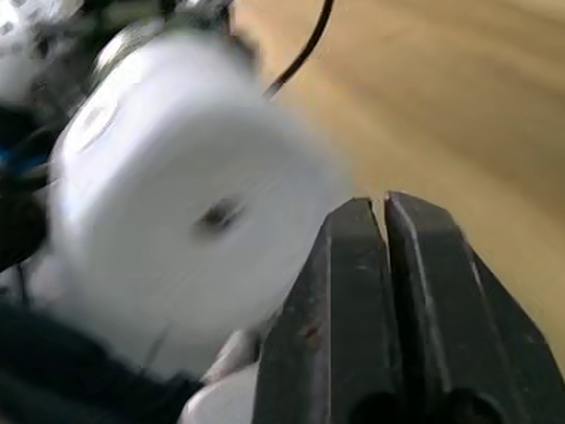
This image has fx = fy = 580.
Estimate how far from the lens the point at [404, 297] is. A rough figure will do. 7cm.
Estimate how far from the lens the point at [476, 120] is. A rough figure will do. 39cm.
Estimate how far from the lens the point at [458, 43] is. A rough figure will do. 43cm.
Estimate how far from the lens the point at [450, 88] is. A rough figure will do. 42cm.
Estimate how far from the lens the point at [561, 248] is. A rough figure will do. 32cm.
Estimate how far from the lens the point at [537, 144] is. A rough figure will do. 35cm.
Depth of the point at [504, 144] from the viewer? A rough figure will do. 37cm.
